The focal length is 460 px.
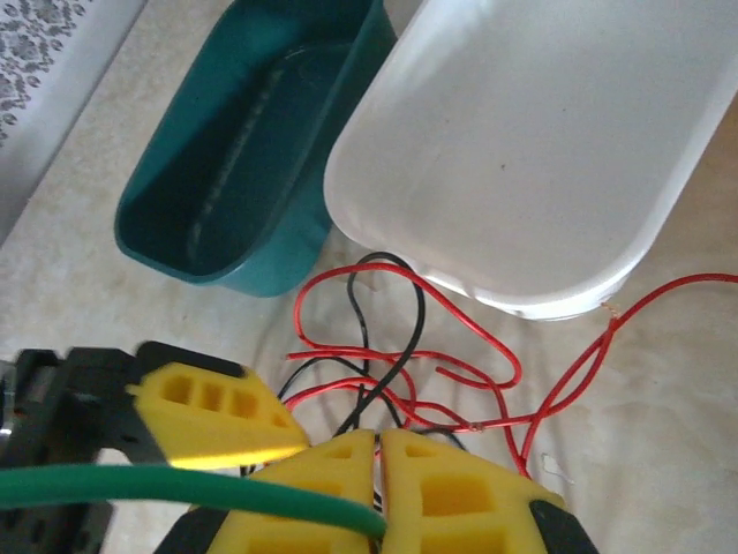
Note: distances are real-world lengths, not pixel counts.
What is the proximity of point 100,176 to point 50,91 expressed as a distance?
0.23 meters

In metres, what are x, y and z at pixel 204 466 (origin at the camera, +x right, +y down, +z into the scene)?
(-0.065, 0.073, 0.178)

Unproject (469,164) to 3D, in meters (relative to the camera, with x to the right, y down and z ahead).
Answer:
(0.062, -0.073, 0.281)

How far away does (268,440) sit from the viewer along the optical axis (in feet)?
0.54

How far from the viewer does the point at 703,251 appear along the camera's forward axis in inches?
8.18

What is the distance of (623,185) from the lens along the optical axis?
231mm

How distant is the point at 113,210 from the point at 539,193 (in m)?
0.42

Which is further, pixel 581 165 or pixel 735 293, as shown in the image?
pixel 581 165

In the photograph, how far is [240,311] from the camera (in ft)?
1.09

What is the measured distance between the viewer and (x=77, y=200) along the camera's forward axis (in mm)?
512

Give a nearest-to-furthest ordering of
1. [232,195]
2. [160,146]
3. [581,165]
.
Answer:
[581,165]
[160,146]
[232,195]

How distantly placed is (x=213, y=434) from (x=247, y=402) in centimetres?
1.6

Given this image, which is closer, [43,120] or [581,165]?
[581,165]

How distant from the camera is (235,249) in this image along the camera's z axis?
35.5 cm

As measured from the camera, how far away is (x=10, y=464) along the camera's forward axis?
12.7 centimetres

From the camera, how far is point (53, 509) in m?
0.14

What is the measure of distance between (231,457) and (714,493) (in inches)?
7.47
